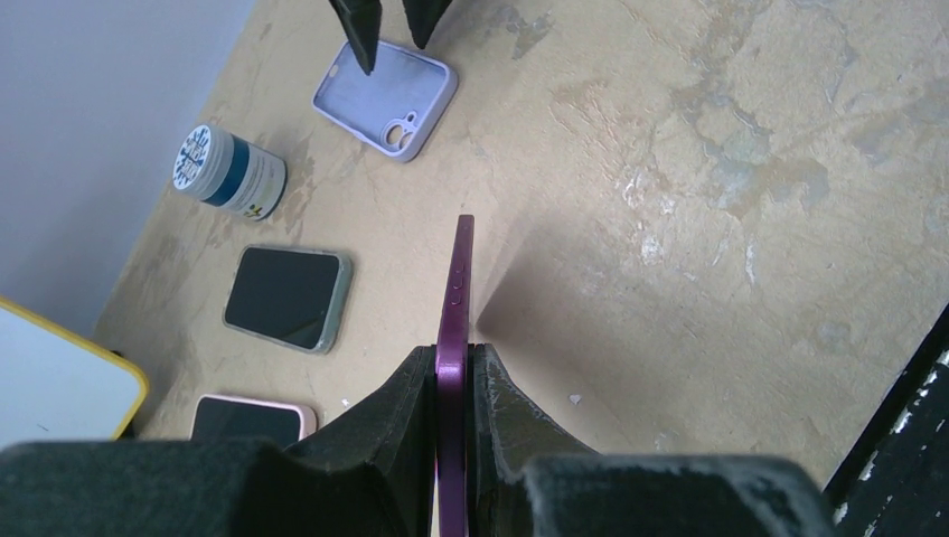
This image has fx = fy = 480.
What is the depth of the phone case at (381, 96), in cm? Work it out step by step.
True size ≈ 7.7 cm
Edge pixels: (358, 137), (409, 50)
Size in the image = sqrt((409 - 358)^2 + (137 - 50)^2) = 101 px
Distance = focal length * true size / size in the image = 480 * 7.7 / 101 = 36.6 cm
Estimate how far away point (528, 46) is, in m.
0.307
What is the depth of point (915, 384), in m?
0.164
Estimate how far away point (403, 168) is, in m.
0.348
